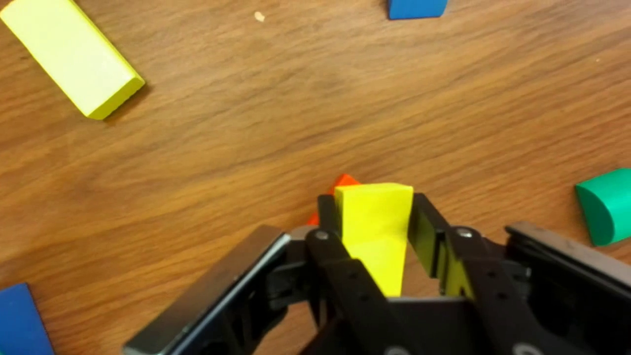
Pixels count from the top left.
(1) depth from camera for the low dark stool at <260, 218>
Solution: I can't answer that: there isn't a low dark stool in the photo.
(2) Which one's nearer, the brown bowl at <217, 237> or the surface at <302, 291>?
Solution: I can't spot any brown bowl.
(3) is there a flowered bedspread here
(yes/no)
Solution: no
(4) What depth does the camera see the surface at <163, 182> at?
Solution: Somewhere near 7in.
